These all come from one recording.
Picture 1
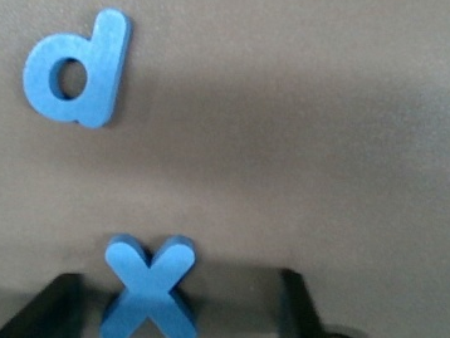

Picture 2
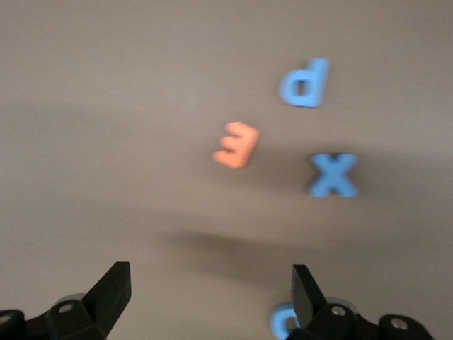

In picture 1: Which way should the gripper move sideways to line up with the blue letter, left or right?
Left
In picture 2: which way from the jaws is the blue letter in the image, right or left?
Right
